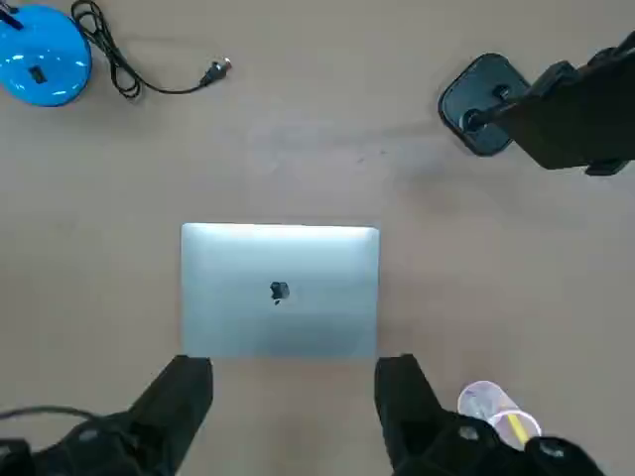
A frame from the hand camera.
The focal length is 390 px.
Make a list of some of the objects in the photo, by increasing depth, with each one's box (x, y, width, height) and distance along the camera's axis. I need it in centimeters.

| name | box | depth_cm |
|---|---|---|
| blue round lamp base | [0, 5, 91, 102] | 55.7 |
| black power cord | [70, 0, 161, 99] | 56.2 |
| clear plastic cup | [457, 381, 85, 69] | 60.0 |
| silver laptop | [182, 223, 198, 135] | 60.1 |

